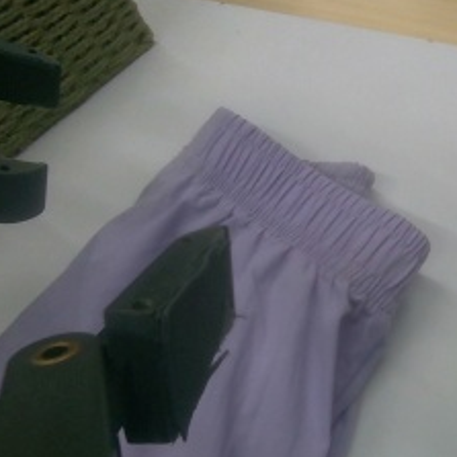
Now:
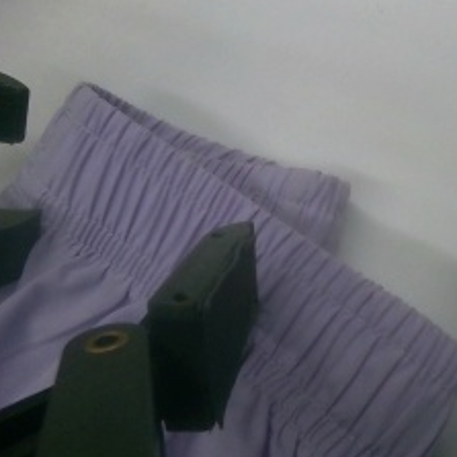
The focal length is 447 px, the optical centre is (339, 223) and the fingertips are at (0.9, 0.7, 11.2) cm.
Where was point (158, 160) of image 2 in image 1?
[259, 140]
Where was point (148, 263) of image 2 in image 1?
[246, 194]
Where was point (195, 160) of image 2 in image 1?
[281, 142]
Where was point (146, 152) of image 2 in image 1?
[252, 136]
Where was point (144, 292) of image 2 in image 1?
[241, 210]
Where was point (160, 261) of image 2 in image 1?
[254, 193]
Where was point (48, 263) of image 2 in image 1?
[188, 191]
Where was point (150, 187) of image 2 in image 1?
[252, 154]
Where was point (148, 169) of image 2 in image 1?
[253, 144]
